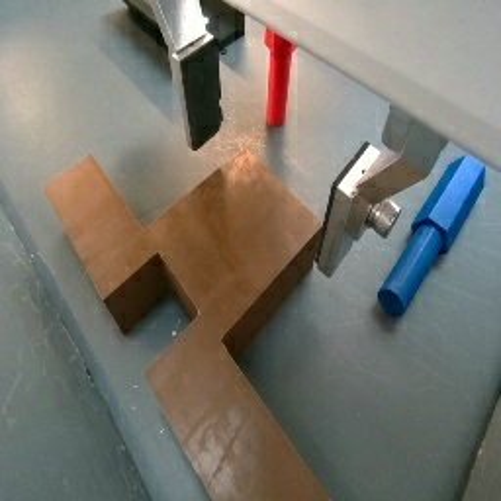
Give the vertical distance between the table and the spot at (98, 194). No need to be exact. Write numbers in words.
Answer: three centimetres
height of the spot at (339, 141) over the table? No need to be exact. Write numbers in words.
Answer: zero centimetres
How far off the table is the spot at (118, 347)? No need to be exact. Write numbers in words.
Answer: zero centimetres
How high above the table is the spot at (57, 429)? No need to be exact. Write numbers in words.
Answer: two centimetres
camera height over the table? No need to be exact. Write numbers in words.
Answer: fifteen centimetres
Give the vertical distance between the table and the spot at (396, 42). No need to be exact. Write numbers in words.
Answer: twelve centimetres
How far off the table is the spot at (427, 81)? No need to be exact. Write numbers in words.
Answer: twelve centimetres
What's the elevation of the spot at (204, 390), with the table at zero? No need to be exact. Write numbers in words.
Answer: three centimetres
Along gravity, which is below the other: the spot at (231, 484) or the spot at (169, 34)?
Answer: the spot at (231, 484)
